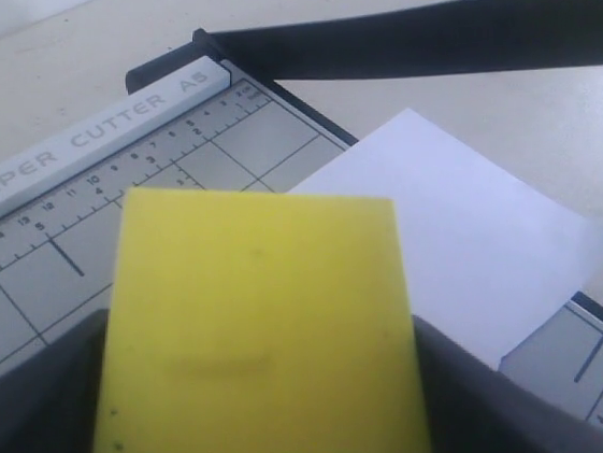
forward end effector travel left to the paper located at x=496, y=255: 77mm.
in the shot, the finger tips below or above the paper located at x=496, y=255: Below.
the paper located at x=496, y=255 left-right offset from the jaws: Right 92mm.
